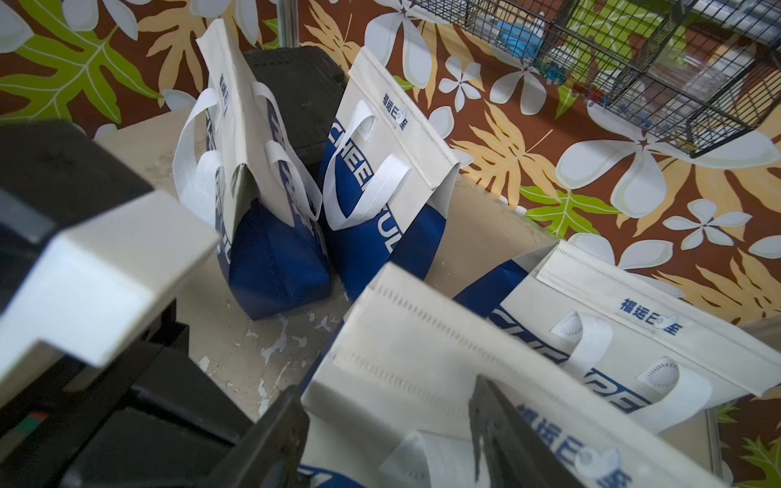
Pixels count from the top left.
[request] From where the fingers are now, what move reaches the tote bag near (391,385)? Give all three directions. Report lengths in millimeters. Digits only. Count right and up and forward as positive.
[reply] 0, 6, 1
[request] From the jaws, how far left or right is the white handle strap near (386,180)? Report lengths in millimeters. Digits only. Count right as positive.
[reply] -4
[request] Along the line the hand is pointing, how far ahead of the fingertips does the white handle strap near (386,180) lie? Report lengths in millimeters. Digits only.
[reply] 203
